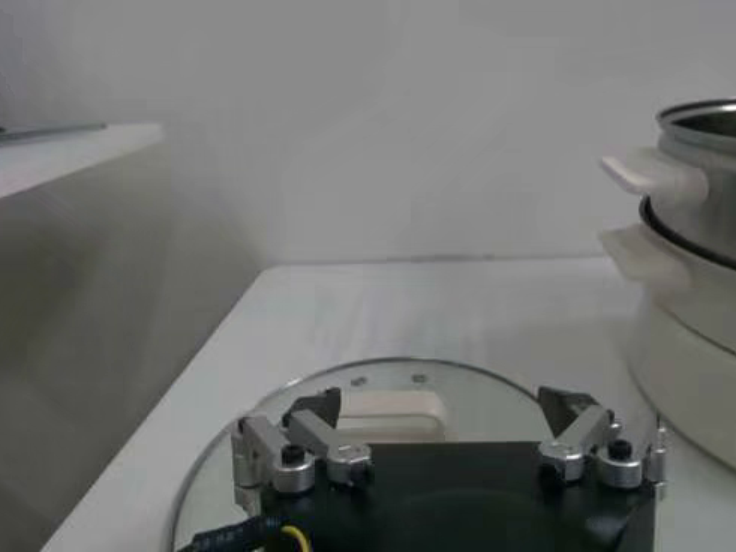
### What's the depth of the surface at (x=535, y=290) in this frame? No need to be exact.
Estimated at 580 millimetres.

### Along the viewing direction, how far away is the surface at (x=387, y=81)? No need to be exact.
Somewhere near 599 millimetres.

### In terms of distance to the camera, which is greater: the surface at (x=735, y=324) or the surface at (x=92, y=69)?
The surface at (x=92, y=69).

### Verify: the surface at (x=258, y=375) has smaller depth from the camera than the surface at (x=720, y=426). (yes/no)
No.

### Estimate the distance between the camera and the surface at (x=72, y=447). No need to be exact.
Estimated at 916 millimetres.

